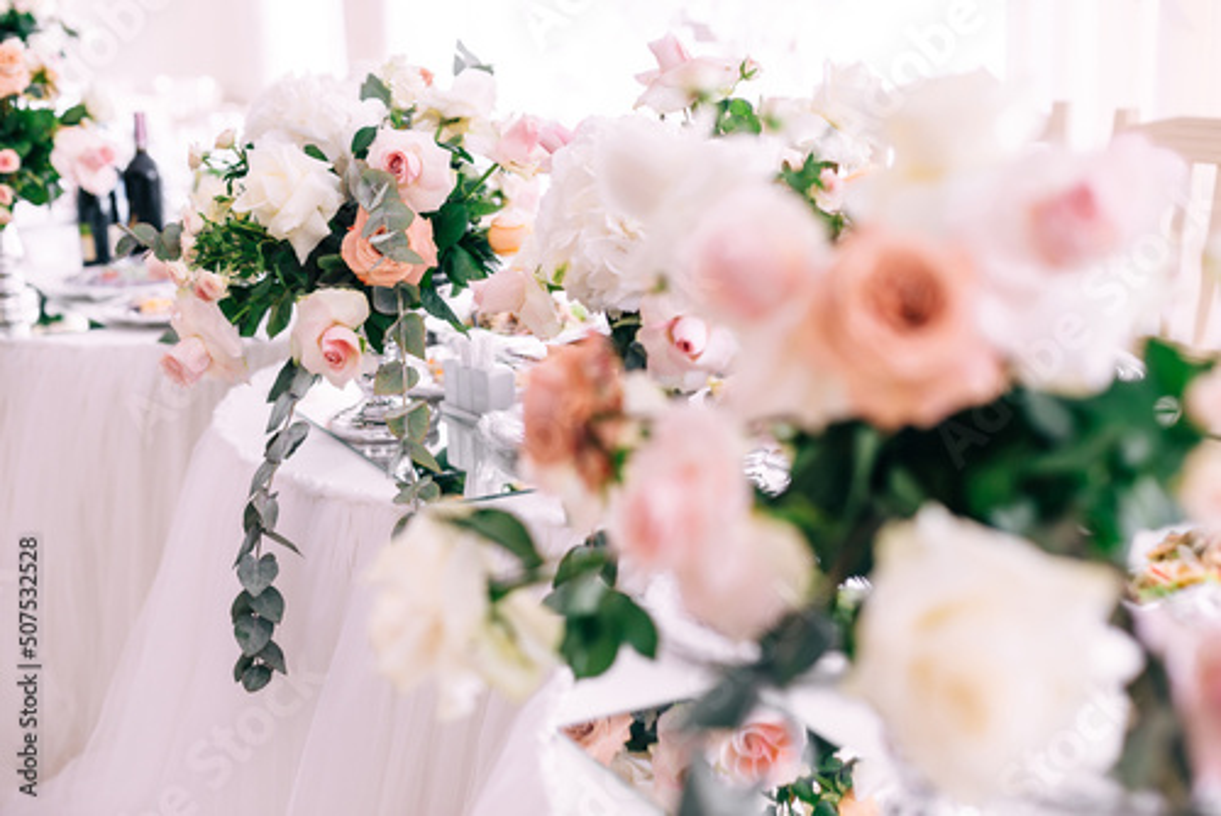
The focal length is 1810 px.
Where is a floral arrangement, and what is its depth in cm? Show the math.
Location: (335, 265)
Edges: (238, 680), (409, 64)
Apparent span = √((409 - 238)² + (680 - 64)²) = 639 px
Actual span ≈ 59.8 cm
Depth = focal length · actual span / apparent span = 1810 · 59.8 / 639 = 169.4 cm
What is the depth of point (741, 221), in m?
0.780
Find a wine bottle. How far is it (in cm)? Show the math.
Location: (142, 182)
Edges: (140, 113), (145, 223)
Apparent span = √((145 - 140)² + (223 - 113)²) = 110 px
Actual span ≈ 19.1 cm
Depth = focal length · actual span / apparent span = 1810 · 19.1 / 110 = 314.3 cm
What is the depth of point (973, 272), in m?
0.765
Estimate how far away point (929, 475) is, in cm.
83.1
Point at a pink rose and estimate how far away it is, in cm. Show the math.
Location: (904, 331)
Edges: (853, 235), (948, 414)
Apparent span = √((948 - 853)² + (414 - 235)²) = 203 px
Actual span ≈ 8.6 cm
Depth = focal length · actual span / apparent span = 1810 · 8.6 / 203 = 76.7 cm
